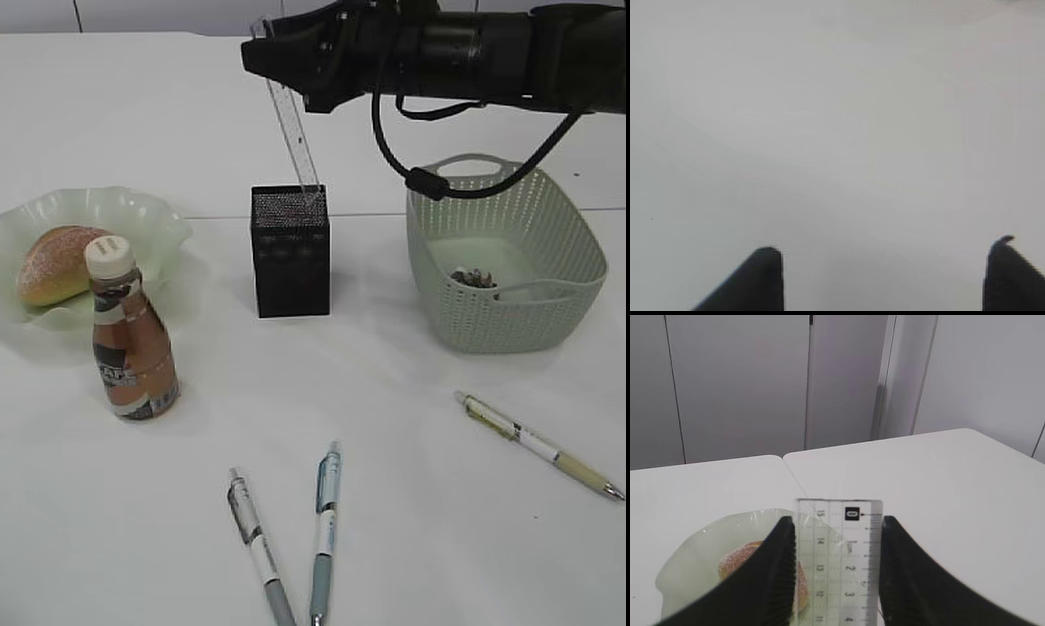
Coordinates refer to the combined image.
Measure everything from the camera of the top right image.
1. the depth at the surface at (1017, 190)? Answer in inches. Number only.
12.3
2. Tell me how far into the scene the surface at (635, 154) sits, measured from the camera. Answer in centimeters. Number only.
29.6
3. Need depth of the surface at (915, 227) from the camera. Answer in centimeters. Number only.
30.7
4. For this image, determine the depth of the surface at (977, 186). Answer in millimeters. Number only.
310
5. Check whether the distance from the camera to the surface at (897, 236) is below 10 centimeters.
no
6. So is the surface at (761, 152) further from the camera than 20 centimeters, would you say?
yes
